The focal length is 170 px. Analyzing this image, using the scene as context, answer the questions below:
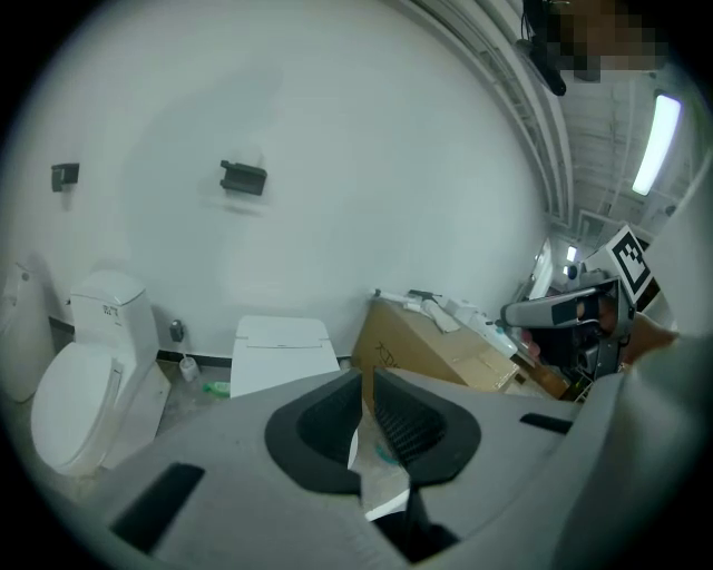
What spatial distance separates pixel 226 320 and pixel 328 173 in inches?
35.80

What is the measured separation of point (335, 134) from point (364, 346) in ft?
3.982

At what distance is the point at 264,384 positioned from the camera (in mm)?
458

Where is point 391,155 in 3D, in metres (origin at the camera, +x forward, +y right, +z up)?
(0.750, 0.149, 0.674)

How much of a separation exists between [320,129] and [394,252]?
0.759m

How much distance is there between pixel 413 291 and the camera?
1194 mm

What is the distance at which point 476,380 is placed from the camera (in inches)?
21.07

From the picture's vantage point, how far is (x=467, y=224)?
1.187m

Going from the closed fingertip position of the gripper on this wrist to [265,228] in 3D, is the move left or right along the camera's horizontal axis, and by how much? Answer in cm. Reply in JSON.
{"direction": "left", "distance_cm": 44.4}

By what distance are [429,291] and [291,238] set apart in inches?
42.27

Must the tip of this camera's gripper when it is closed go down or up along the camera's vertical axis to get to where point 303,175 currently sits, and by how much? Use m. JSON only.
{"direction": "up", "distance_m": 0.535}

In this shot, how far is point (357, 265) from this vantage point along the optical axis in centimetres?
95.0

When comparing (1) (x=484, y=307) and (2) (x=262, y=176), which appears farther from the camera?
(1) (x=484, y=307)

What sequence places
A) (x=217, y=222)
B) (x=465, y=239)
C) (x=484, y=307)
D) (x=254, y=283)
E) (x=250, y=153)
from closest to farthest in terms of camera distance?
(x=250, y=153) → (x=217, y=222) → (x=254, y=283) → (x=465, y=239) → (x=484, y=307)

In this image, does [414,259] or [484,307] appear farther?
[484,307]

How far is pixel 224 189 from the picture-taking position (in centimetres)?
53.7

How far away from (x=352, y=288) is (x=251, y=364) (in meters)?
0.656

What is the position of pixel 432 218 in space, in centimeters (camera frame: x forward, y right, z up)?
(102.7, 45.9, 43.3)

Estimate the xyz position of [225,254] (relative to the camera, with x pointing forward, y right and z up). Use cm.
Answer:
(64.2, -62.6, 13.7)

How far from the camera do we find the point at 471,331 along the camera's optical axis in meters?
1.018

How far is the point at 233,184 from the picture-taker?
495 mm

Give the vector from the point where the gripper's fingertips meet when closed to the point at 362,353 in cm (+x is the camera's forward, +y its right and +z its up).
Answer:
(99.7, -1.0, -42.1)

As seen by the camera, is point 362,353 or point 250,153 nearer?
point 250,153

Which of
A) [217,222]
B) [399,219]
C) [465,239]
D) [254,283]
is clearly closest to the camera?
[217,222]

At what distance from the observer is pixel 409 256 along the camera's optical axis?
3.542 ft

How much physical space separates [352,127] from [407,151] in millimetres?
325

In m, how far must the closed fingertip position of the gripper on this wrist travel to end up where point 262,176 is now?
0.755
